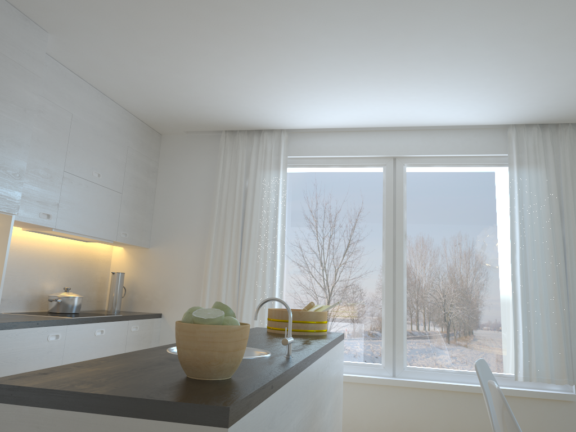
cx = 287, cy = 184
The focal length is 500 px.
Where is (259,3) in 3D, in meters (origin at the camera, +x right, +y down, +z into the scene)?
(-0.15, -0.98, 2.68)

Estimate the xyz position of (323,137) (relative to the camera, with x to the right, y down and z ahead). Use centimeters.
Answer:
(33, -45, 471)

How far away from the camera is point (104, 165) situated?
4.07 metres

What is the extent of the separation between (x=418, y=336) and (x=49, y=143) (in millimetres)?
3270

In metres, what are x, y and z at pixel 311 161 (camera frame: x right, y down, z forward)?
(0.23, -0.22, 4.74)

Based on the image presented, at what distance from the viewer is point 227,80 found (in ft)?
12.1

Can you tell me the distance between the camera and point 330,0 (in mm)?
2630

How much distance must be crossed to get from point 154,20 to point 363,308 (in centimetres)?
290

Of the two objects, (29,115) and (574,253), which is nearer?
(29,115)

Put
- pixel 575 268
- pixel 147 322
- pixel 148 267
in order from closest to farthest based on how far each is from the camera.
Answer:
pixel 575 268, pixel 147 322, pixel 148 267

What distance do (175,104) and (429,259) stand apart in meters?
2.57

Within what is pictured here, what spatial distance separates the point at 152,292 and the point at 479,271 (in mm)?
2974

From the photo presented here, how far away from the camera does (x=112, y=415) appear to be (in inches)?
41.4

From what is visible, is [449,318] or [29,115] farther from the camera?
[449,318]

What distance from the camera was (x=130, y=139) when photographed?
448 centimetres

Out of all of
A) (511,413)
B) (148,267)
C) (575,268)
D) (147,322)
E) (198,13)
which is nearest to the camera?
(511,413)

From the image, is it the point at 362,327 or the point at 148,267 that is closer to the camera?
the point at 362,327

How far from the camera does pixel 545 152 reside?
4.23 meters

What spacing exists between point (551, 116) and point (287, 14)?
2.54 m

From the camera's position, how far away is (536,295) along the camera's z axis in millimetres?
3952

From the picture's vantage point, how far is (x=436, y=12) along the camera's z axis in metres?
2.69

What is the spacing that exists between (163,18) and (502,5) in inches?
73.2

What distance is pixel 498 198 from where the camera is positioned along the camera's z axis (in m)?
4.36
